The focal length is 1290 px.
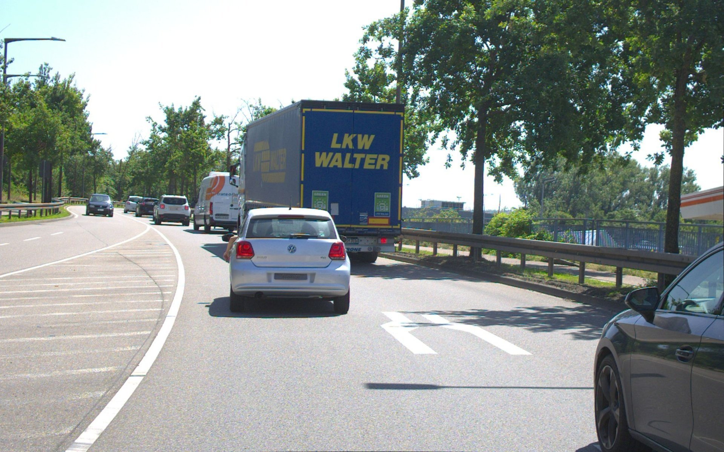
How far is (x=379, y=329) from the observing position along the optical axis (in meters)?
16.0

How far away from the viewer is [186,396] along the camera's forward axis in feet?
33.2

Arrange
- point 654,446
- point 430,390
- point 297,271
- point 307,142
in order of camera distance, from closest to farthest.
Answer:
1. point 654,446
2. point 430,390
3. point 297,271
4. point 307,142

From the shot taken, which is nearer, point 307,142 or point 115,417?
point 115,417

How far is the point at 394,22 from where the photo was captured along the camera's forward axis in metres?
32.5

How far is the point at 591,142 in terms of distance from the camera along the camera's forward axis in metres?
31.1

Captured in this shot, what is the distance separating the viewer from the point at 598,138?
32.5 metres

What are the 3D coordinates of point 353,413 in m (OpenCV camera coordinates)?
(-0.05, 1.39, 9.40)

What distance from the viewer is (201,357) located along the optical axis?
12.6 m

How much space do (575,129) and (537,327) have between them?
14.2m

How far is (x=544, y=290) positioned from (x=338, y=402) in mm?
14082

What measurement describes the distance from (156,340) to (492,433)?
6.09 m

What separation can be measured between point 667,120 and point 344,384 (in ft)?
43.2

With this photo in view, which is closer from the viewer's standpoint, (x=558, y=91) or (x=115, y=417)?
(x=115, y=417)

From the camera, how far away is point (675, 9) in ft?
63.2

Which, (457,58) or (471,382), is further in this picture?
(457,58)

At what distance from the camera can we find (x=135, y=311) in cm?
1765

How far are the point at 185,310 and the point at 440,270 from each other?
1361 cm

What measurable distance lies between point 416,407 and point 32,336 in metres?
6.02

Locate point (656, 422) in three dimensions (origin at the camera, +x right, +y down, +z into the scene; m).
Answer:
(1.58, 1.06, 6.86)

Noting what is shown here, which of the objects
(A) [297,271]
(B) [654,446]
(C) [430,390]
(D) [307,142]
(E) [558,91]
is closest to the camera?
(B) [654,446]

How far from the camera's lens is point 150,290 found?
2138 centimetres

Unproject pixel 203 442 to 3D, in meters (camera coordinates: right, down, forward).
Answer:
(-1.00, 1.41, 8.30)
